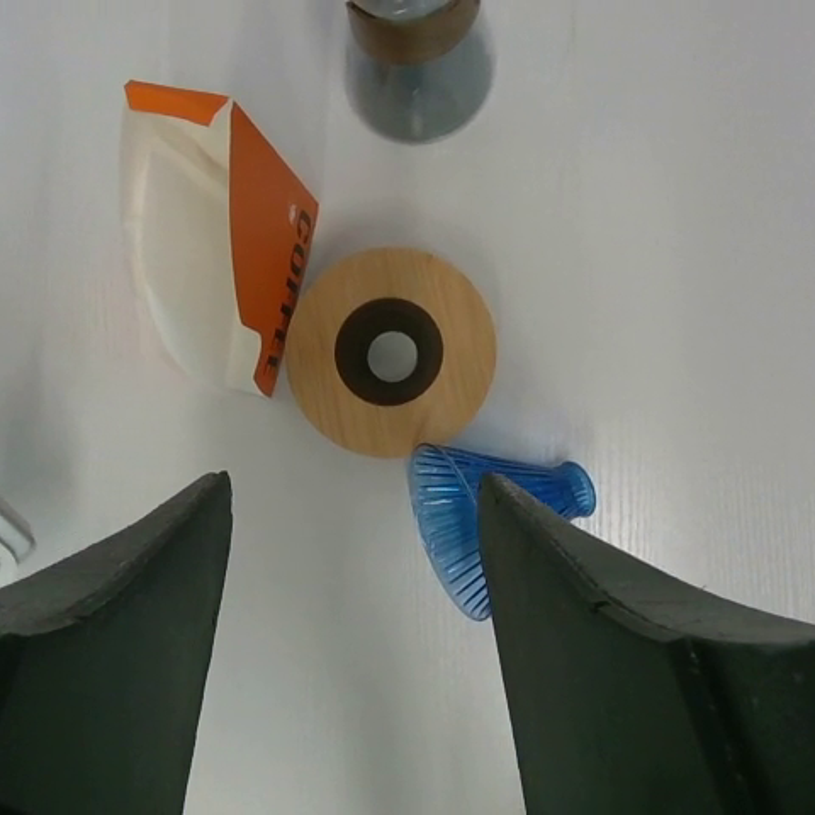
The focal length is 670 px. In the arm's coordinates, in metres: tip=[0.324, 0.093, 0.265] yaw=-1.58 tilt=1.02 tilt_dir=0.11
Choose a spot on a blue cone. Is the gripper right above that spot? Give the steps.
Blue cone: pixel (450, 513)
Where the gripper would land: (432, 489)
Error right in the image ≈ 0.010 m
Error up in the image ≈ -0.014 m
Image right, in the arm's axes = (cos(yaw), sin(yaw)) = (cos(-1.58), sin(-1.58)) = (-0.009, -1.000)
Image up, in the arm's axes = (-sin(yaw), cos(yaw)) = (1.000, -0.009)
Move = error right × image right + error up × image up = 0.010 × (-0.009, -1.000) + (-0.014) × (1.000, -0.009) = (-0.014, -0.010) m
Target = tip + move = (0.324, 0.093) + (-0.014, -0.010) = (0.310, 0.083) m
Distance to move = √((-0.014)² + (-0.010)²) = 0.017 m
Lined up (within 0.02 m)? 0.017 < 0.02, so yes
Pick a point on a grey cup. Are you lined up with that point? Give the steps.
Grey cup: pixel (418, 77)
Where the gripper would land: (432, 489)
Error right in the image ≈ 0.000 m
Error up in the image ≈ 0.218 m
Image right, in the arm's axes = (cos(yaw), sin(yaw)) = (cos(-1.58), sin(-1.58)) = (-0.009, -1.000)
Image up, in the arm's axes = (-sin(yaw), cos(yaw)) = (1.000, -0.009)
Move = error right × image right + error up × image up = 0.000 × (-0.009, -1.000) + 0.218 × (1.000, -0.009) = (0.218, -0.002) m
Target = tip + move = (0.324, 0.093) + (0.218, -0.002) = (0.542, 0.091) m
Distance to move = √(0.218² + (-0.002)²) = 0.218 m
Lined up (within 0.02 m)? 0.218 ≥ 0.02, so no
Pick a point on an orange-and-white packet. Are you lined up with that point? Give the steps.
Orange-and-white packet: pixel (204, 255)
Where the gripper would land: (432, 489)
Error right in the image ≈ -0.105 m
Error up in the image ≈ 0.116 m
Image right, in the arm's axes = (cos(yaw), sin(yaw)) = (cos(-1.58), sin(-1.58)) = (-0.009, -1.000)
Image up, in the arm's axes = (-sin(yaw), cos(yaw)) = (1.000, -0.009)
Move = error right × image right + error up × image up = -0.105 × (-0.009, -1.000) + 0.116 × (1.000, -0.009) = (0.117, 0.104) m
Target = tip + move = (0.324, 0.093) + (0.117, 0.104) = (0.441, 0.197) m
Distance to move = √(0.117² + 0.104²) = 0.157 m
Lined up (within 0.02 m)? 0.157 ≥ 0.02, so no
